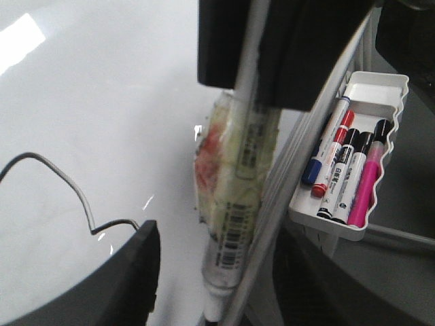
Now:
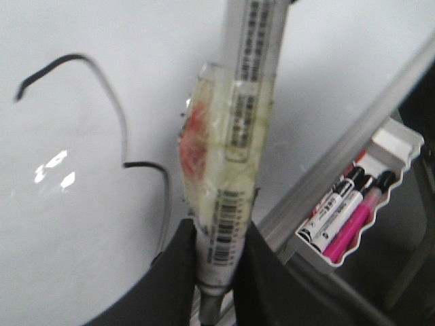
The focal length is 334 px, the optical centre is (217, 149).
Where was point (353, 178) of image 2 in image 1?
[350, 142]
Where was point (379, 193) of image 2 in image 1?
[380, 143]
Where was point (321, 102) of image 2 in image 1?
hidden
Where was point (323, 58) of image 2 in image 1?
hidden
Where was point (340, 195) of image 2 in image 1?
[343, 162]
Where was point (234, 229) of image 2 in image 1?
moved
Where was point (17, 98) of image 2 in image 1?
out of view
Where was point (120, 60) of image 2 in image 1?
[59, 147]
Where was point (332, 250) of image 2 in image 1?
[355, 216]
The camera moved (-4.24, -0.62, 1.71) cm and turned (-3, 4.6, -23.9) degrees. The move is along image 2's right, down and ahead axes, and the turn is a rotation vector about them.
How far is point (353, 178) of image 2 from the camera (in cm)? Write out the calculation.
Match in image 1: (350, 142)
Lens distortion: small
With the camera's turn undone = (350, 142) rotated by (3, -4.6, 23.9) degrees = (316, 173)
Shift in x = 316 - 353 = -37 px
Pixels from centre = 316 - 217 = 99 px
Depth = (focal length * move right - pixels from centre * move ahead) / shift = (334 * (-4.24) - 99 * 1.71) / (-37) = (-1416.16 - 169.29) / (-37) = -1585.45 / (-37) = 42.9 cm
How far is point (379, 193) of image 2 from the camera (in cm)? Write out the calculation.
Match in image 1: (380, 143)
Lens distortion: small
With the camera's turn undone = (380, 143) rotated by (3, -4.6, 23.9) degrees = (341, 185)
Shift in x = 341 - 379 = -38 px
Pixels from centre = 341 - 217 = 124 px
Depth = (focal length * move right - pixels from centre * move ahead) / shift = (334 * (-4.24) - 124 * 1.71) / (-38) = (-1416.16 - 212.04) / (-38) = -1628.2 / (-38) = 42.8 cm
